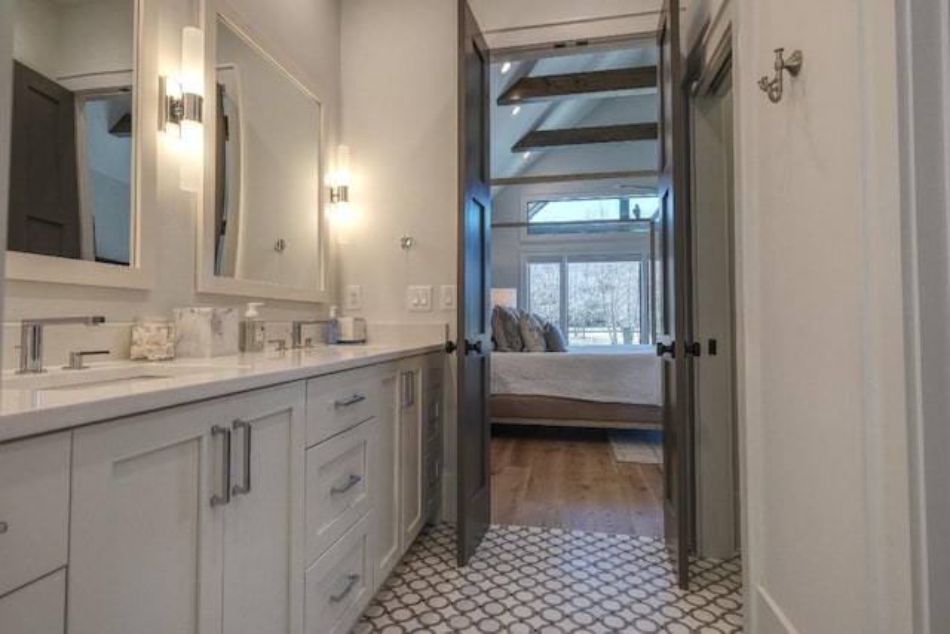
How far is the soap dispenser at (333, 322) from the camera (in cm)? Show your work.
Edge pixels: (332, 305), (332, 344)
True size ≈ 18.7 cm
Size in the image = 344 - 305 = 39 px
Focal length ≈ 460 px
Distance from the camera = focal length · true size / size in the image = 460 · 18.7 / 39 = 220.6 cm
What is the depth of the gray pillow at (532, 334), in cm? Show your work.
Edge pixels: (528, 312), (535, 352)
True size ≈ 36.5 cm
Size in the image = √((535 - 528)² + (352 - 312)²) = 41 px
Distance from the camera = focal length · true size / size in the image = 460 · 36.5 / 41 = 409.5 cm
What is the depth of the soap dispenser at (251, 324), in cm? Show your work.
Edge pixels: (251, 302), (251, 352)
True size ≈ 17.5 cm
Size in the image = 352 - 302 = 50 px
Distance from the camera = focal length · true size / size in the image = 460 · 17.5 / 50 = 161.0 cm
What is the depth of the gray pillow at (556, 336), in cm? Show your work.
Edge pixels: (550, 322), (557, 352)
True size ≈ 28.6 cm
Size in the image = √((557 - 550)² + (352 - 322)²) = 31 px
Distance from the camera = focal length · true size / size in the image = 460 · 28.6 / 31 = 424.4 cm
